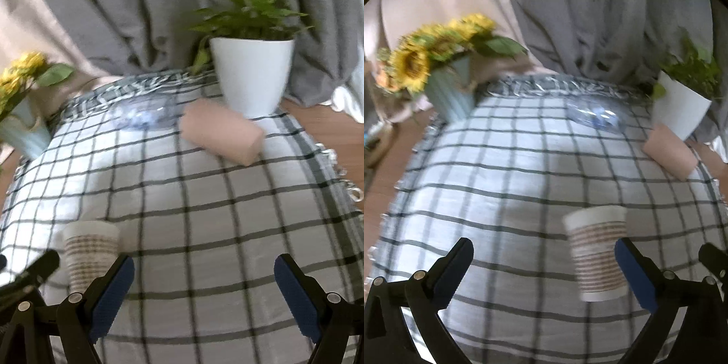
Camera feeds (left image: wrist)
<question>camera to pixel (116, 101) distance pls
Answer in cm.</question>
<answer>Roughly 48.9 cm.</answer>
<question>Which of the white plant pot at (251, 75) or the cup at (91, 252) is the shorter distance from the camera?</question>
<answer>The cup sits closer.</answer>
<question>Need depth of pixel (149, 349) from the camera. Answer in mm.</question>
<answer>Estimated at 161 mm.</answer>
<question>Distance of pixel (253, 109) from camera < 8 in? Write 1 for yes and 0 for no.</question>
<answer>0</answer>
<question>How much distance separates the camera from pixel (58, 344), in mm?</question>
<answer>Close to 171 mm.</answer>
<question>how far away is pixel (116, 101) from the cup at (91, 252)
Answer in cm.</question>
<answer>Close to 42.5 cm.</answer>
